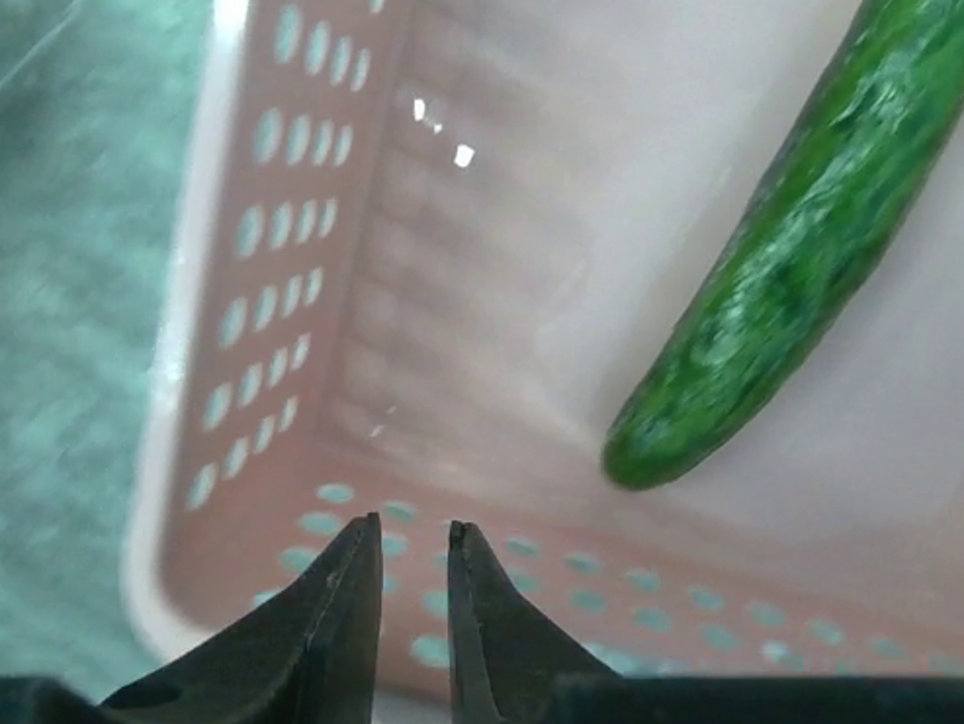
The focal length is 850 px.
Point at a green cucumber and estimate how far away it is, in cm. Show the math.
Position in the image: (845, 177)
Opposite edges: (758, 185), (881, 257)
Size in the image = √((881 - 758)² + (257 - 185)²) = 143 px
Actual size ≈ 2.8 cm
Distance from the camera = focal length × actual size / size in the image = 850 × 2.8 / 143 = 16.6 cm
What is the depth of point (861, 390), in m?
0.20
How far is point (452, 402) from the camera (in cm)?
21.0
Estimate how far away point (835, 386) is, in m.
0.20
